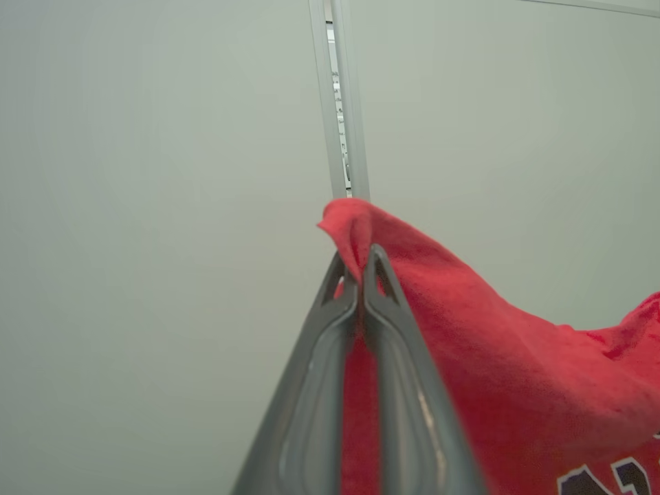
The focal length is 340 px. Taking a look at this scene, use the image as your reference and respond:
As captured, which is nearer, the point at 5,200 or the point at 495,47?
the point at 5,200

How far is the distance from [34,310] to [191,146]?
363 mm

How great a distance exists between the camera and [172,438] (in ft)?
2.048

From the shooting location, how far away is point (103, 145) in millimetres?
526

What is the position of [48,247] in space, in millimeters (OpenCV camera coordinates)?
(-443, 1, 532)

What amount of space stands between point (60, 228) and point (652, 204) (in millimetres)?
1484

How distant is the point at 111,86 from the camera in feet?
1.695

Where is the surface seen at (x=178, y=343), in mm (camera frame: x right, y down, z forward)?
(-270, 171, 611)

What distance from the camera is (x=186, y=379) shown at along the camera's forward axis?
62.2 centimetres

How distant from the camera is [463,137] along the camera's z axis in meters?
0.736

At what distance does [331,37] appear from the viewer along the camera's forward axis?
0.622m

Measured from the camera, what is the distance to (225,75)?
0.570 m

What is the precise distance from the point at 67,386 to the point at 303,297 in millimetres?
422

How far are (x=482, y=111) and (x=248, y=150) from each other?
0.535m

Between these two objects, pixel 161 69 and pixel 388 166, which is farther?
pixel 388 166

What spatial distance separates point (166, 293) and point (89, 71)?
1.219ft

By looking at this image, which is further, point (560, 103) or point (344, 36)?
point (560, 103)

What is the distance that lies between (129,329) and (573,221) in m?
1.061

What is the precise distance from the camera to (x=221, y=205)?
0.605 m

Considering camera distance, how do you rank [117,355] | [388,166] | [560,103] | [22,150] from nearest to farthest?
[22,150] < [117,355] < [388,166] < [560,103]

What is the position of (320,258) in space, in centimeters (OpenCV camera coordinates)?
(-1.8, 2.1, 67.2)

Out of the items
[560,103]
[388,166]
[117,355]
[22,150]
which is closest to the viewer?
[22,150]

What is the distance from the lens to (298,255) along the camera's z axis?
0.661m
